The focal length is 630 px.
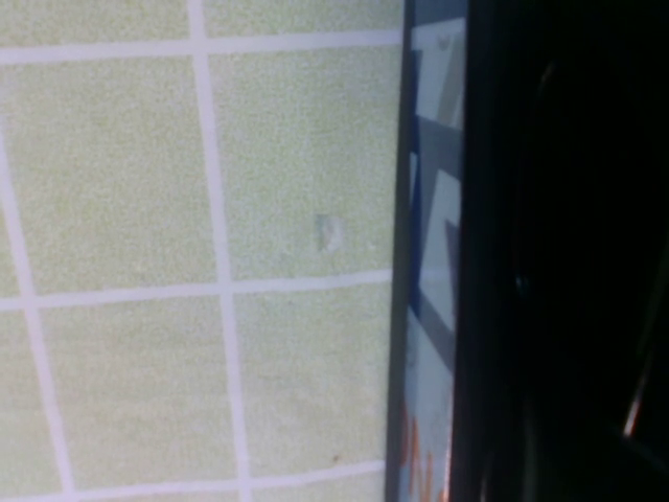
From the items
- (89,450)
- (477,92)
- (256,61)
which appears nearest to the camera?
(477,92)

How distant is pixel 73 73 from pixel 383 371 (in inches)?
3.35

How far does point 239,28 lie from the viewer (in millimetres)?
115

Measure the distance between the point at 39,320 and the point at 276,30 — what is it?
0.07 meters

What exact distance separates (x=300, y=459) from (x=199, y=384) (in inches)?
1.15

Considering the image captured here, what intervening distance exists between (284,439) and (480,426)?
49mm

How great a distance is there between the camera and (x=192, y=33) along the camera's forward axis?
0.12m

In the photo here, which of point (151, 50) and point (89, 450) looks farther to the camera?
point (89, 450)

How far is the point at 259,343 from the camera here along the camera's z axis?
0.441ft

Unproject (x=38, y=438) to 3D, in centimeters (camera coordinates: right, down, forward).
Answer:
(-6.3, 3.7, 13.7)

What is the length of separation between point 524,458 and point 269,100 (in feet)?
0.25

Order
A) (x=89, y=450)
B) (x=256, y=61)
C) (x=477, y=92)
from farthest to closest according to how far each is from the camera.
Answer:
(x=89, y=450)
(x=256, y=61)
(x=477, y=92)

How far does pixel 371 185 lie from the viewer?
0.13 m

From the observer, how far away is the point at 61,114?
0.12 m

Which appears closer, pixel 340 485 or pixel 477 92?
pixel 477 92

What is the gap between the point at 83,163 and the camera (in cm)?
12.0

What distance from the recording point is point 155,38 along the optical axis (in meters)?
0.12

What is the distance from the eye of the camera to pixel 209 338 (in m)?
0.13

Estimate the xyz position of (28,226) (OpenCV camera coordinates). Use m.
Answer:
(-0.058, -0.007, 0.123)

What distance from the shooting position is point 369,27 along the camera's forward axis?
4.60 inches

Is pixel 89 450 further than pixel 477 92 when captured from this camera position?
Yes

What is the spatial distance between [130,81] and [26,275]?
0.04m

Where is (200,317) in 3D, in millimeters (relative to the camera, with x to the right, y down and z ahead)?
(-27, 11, 131)
